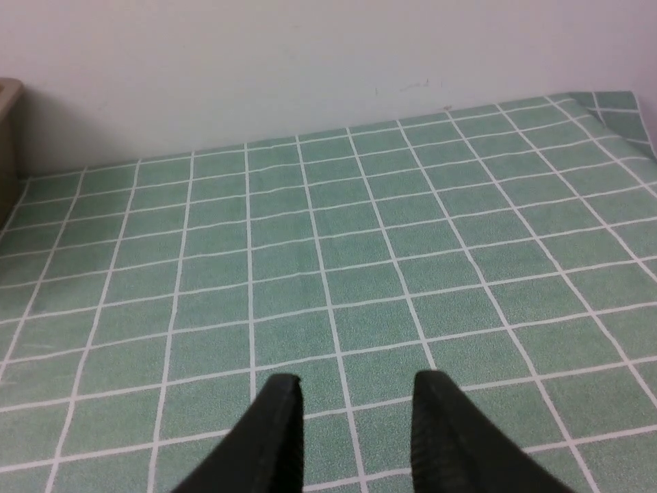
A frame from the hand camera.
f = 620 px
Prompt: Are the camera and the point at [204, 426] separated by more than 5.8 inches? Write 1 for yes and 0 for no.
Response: 1

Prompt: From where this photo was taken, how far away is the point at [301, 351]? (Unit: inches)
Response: 13.5 inches

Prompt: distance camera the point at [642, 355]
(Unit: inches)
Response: 12.4 inches

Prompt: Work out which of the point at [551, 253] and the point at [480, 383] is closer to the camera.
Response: the point at [480, 383]

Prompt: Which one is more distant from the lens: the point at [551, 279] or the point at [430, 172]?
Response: the point at [430, 172]

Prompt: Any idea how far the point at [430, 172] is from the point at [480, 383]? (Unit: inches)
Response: 9.1 inches

